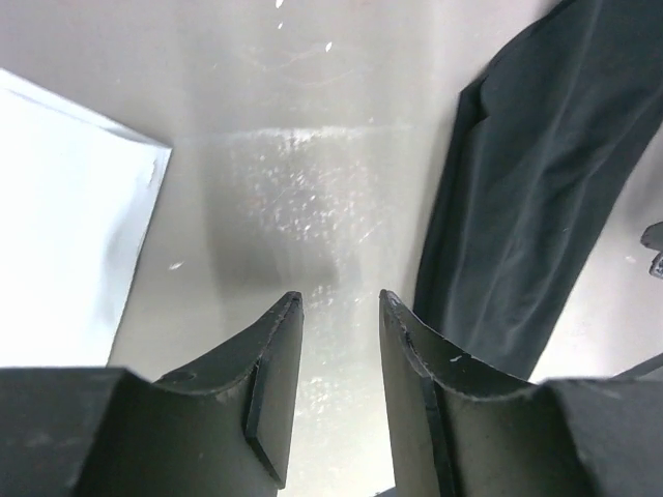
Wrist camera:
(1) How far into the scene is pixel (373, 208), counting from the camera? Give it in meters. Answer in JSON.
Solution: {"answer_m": 0.166}
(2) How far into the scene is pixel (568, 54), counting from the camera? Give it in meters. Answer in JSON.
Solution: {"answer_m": 0.187}
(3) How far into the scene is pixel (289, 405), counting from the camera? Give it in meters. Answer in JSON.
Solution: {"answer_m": 0.111}
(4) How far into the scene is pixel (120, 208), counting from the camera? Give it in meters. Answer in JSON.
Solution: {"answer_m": 0.122}
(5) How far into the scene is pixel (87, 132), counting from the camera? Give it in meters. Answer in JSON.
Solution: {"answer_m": 0.114}
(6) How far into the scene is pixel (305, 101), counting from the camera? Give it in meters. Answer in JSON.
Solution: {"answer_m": 0.142}
